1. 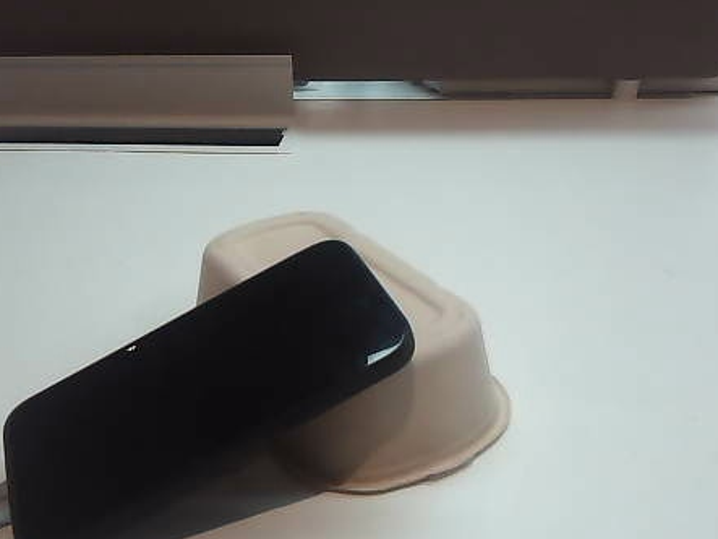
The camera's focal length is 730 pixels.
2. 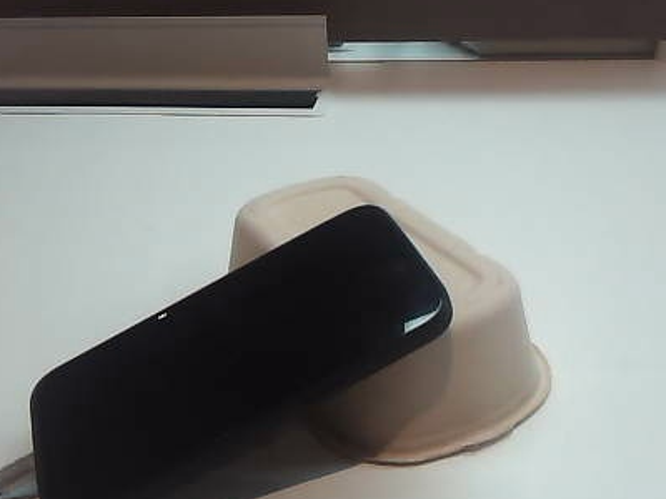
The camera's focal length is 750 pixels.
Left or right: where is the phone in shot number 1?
Left.
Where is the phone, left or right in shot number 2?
Left.
